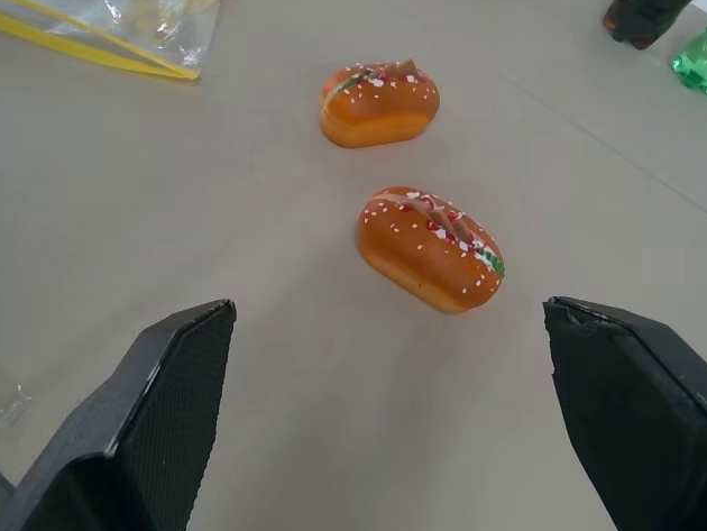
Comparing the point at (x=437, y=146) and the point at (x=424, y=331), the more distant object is the point at (x=437, y=146).
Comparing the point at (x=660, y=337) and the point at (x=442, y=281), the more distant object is the point at (x=442, y=281).
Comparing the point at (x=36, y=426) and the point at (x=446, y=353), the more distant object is the point at (x=446, y=353).
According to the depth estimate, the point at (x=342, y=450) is 6.7 inches from the camera.
